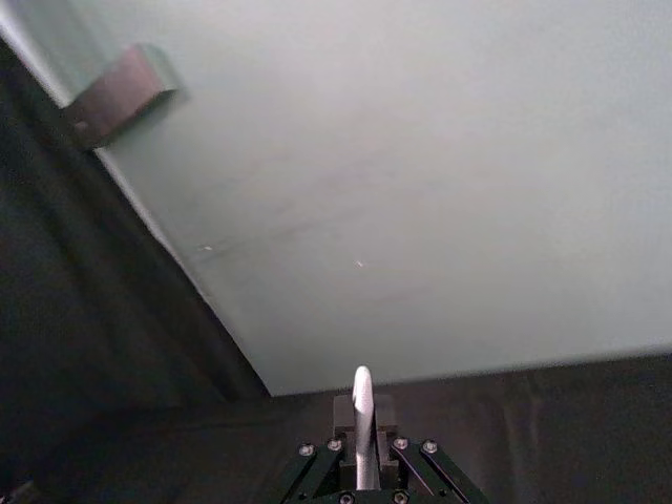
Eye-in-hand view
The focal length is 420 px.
What is the distance between the camera and the spot at pixel 280,416?
0.541 m
Give me the depth of the spot at pixel 153,72.
0.727 m
How far back from the lens is the spot at pixel 123,113?
0.787 m
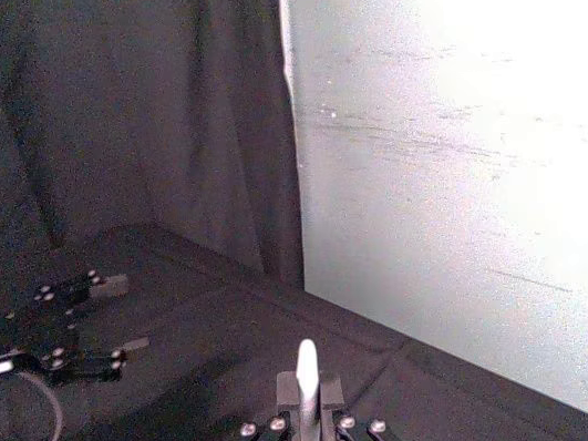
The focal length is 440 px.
What is the distance between the camera and the spot at pixel 12,9?
0.635 m
Give me the depth of the spot at pixel 101,430.
0.400 m
How far back from the lens is the spot at pixel 495,160?
0.678 m
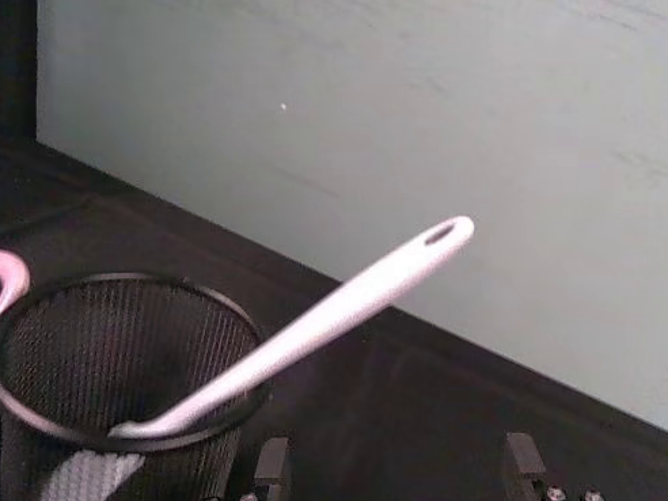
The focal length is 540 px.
What is the distance between the camera and the spot at pixel 441,150?
0.698 m
Give me the depth of the spot at pixel 604,52.
0.592 m
How far back from the lens is the spot at pixel 307,103?
0.740 m
